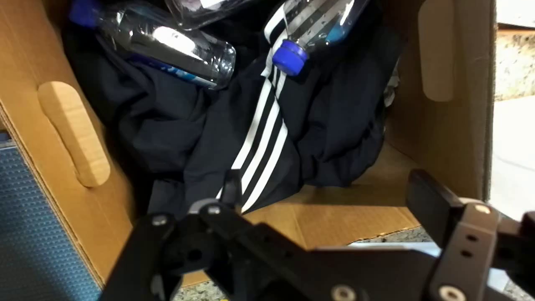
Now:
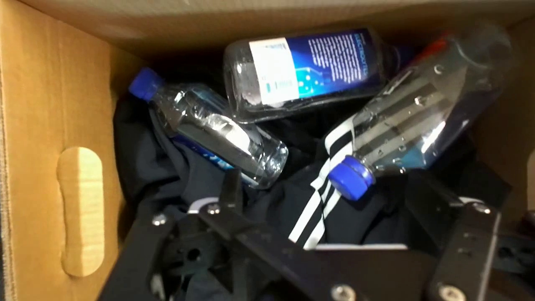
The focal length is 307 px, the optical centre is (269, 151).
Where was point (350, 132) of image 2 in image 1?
[283, 19]
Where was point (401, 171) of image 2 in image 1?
[327, 43]
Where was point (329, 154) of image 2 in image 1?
[270, 44]
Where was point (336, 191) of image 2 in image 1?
[282, 73]
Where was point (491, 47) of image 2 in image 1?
out of view
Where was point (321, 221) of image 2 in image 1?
[275, 102]
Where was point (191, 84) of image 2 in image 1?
[127, 2]
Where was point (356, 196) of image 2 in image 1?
[297, 71]
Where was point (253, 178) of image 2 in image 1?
[210, 80]
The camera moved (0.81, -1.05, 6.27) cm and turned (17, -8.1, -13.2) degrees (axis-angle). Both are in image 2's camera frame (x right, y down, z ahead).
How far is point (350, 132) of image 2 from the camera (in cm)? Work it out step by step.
Match in image 1: (283, 19)
Lens distortion: small
With the camera's turn undone = (283, 19) rotated by (-17, 8.1, 13.2) degrees = (343, 126)
Disparity in x = 343 - 350 = -7 px, too small to triangulate
Depth by eye ≈ 27.4 cm
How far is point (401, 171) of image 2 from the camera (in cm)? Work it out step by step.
Match in image 1: (327, 43)
Lens distortion: small
With the camera's turn undone = (327, 43) rotated by (-17, 8.1, 13.2) degrees = (382, 156)
Disparity in x = 382 - 401 = -19 px
Pixels from centre = 382 - 269 = 113 px
Depth = (focal length * move right - pixels from centre * move ahead) / disparity = (307 * 0.81 - 113 * 6.27) / (-19) = (248.67 - 708.51) / (-19) = -459.84 / (-19) = 24.2 cm
